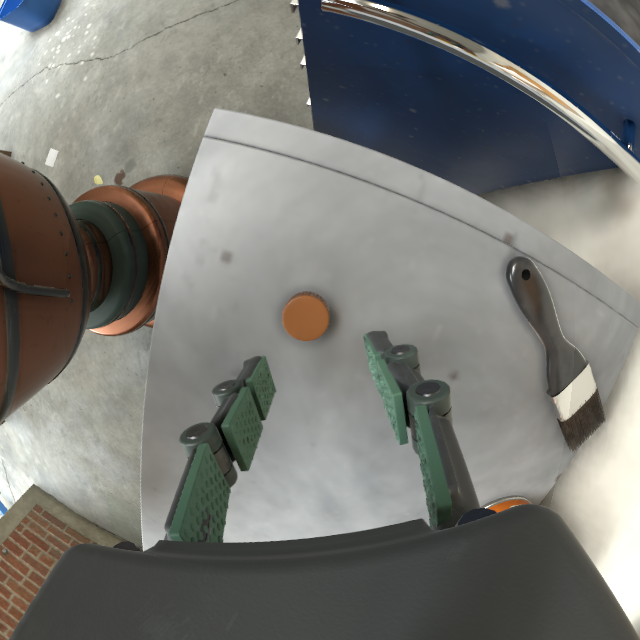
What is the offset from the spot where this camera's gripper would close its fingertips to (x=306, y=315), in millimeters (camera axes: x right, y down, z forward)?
(-8, -34, 47)

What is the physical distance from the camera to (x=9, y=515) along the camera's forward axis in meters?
1.169

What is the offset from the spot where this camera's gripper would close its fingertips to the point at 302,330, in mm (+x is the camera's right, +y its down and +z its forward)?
(-11, -24, 49)

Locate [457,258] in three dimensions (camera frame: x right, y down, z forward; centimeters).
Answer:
(9.9, -4.4, 21.8)

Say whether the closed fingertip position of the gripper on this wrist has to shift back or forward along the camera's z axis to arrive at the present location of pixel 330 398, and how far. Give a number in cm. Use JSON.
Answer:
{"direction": "forward", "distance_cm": 8.0}

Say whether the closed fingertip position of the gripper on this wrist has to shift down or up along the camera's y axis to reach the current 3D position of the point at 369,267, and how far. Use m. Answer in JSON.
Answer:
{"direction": "up", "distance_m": 0.067}

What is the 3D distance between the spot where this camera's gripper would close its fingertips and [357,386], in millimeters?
85

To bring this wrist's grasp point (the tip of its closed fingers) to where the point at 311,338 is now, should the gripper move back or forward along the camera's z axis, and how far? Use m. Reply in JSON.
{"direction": "forward", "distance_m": 0.051}

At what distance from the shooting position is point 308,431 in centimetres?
25.5

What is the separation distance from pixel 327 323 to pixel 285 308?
29 mm

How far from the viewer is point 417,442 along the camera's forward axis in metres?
0.102

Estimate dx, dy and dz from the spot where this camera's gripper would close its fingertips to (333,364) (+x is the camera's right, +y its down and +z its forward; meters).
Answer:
(0.011, 0.002, 0.072)

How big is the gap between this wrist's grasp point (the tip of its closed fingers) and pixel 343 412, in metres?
0.095

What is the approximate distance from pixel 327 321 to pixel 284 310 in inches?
1.16

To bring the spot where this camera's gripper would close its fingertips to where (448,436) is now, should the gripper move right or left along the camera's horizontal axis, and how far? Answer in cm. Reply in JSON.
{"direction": "right", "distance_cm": 4.0}

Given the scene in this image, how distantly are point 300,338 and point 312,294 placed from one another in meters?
0.031

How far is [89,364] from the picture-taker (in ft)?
4.051

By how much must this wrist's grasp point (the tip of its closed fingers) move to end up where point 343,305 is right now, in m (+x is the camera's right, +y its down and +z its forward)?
(0.018, -0.041, 0.061)

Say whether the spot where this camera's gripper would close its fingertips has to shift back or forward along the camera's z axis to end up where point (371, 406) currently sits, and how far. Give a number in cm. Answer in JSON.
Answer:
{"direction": "forward", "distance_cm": 8.1}

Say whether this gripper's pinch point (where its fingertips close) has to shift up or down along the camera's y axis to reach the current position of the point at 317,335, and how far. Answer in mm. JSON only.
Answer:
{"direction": "up", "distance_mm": 20}
